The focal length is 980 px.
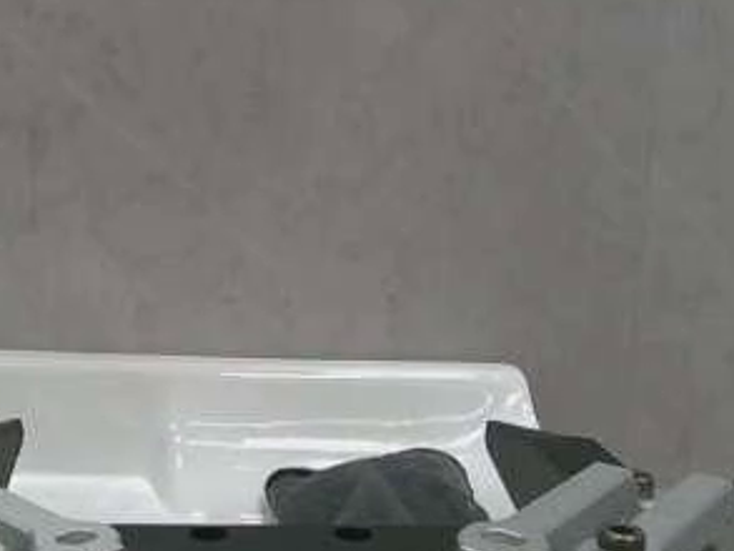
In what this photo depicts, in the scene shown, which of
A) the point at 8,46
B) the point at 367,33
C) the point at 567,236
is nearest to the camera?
the point at 8,46

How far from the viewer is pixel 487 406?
0.61 metres

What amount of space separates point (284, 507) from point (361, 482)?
47 mm

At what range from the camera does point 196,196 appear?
582 mm

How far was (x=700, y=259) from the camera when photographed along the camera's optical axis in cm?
66.9

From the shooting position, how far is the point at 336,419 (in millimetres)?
594

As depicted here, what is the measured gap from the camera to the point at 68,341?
581 mm

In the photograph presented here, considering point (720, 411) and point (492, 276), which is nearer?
point (492, 276)

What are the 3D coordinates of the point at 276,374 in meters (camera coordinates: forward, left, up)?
(0.593, 0.056, -0.059)

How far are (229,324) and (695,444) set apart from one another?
32.3 centimetres

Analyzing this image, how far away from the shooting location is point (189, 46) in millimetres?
564

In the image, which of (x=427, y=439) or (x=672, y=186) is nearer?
(x=427, y=439)

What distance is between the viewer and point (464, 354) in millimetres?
644

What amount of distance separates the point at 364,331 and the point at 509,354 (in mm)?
97

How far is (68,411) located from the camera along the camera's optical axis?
1.849ft

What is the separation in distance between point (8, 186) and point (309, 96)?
188 mm

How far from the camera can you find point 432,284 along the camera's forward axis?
630 millimetres

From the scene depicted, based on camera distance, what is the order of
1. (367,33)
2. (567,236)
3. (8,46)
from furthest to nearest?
(567,236) > (367,33) > (8,46)

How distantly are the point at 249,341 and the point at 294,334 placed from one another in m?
0.03

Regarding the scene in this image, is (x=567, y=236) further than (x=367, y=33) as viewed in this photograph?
Yes

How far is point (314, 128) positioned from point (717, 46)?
260mm

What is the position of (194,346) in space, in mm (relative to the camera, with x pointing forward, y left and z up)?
(600, 108, -44)

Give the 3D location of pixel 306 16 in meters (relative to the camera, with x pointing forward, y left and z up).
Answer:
(0.577, 0.036, 0.155)
